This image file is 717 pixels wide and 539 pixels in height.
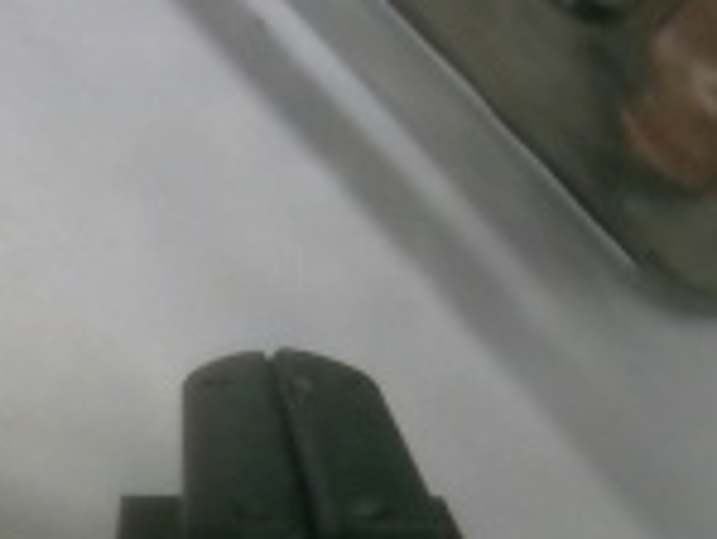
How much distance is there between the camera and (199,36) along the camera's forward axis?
0.495ft

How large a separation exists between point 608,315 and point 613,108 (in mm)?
31

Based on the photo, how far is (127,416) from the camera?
0.443 ft

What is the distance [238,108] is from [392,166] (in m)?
0.023

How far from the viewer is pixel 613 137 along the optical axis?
0.135 metres

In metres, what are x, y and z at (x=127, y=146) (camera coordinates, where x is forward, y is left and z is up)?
(0.145, 0.032, 0.017)

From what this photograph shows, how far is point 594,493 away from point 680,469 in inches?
0.47

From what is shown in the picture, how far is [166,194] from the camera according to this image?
0.144 meters

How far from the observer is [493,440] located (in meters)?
0.142

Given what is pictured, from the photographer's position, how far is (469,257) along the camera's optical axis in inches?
5.82

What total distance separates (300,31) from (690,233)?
59mm

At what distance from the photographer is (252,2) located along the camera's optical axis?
0.153m

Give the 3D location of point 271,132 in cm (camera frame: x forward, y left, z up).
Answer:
(14.9, 1.3, 1.9)

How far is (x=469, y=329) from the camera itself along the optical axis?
0.145 metres

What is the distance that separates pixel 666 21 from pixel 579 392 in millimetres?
51

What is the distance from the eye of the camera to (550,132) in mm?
144

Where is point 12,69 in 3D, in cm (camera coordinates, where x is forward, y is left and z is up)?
(14.6, 4.9, 2.9)

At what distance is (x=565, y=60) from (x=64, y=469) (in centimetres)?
8.0
